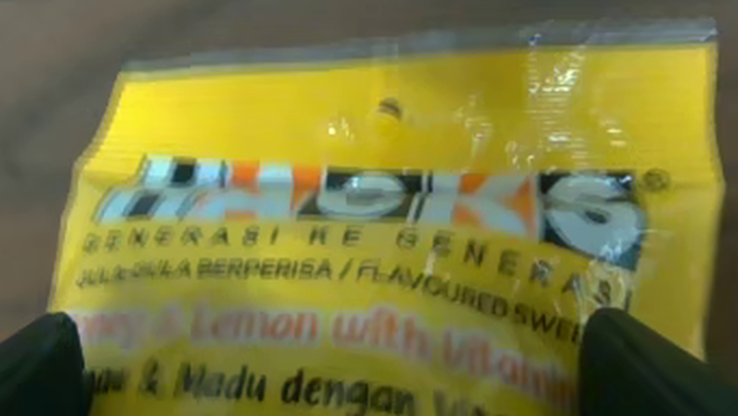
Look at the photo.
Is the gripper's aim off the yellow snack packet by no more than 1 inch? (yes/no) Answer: yes
